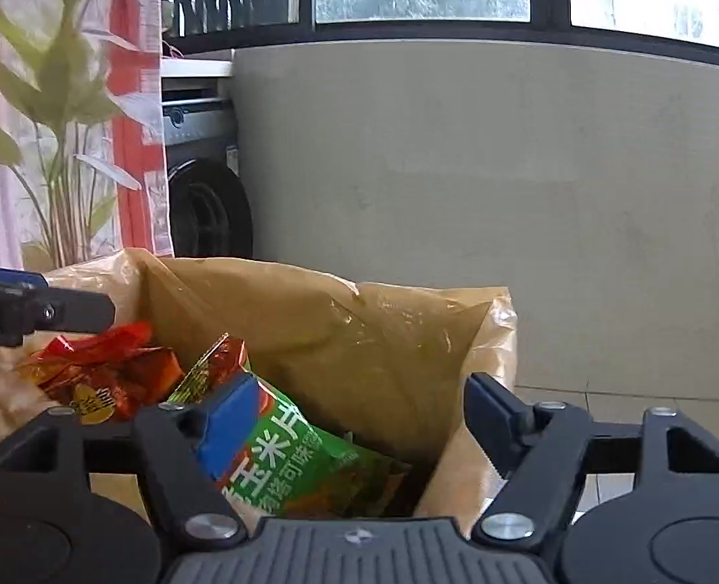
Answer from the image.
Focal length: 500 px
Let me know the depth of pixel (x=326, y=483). approximately 25.4cm
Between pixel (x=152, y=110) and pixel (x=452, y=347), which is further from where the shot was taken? pixel (x=152, y=110)
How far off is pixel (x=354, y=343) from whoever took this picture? approximately 32.6cm
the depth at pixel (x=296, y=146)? approximately 139.0cm
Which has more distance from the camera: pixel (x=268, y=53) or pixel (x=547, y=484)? pixel (x=268, y=53)
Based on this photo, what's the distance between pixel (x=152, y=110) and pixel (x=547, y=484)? approximately 82.0cm
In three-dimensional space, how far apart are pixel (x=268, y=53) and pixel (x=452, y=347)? approximately 129.5cm
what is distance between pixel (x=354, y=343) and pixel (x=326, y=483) approximately 10.1cm
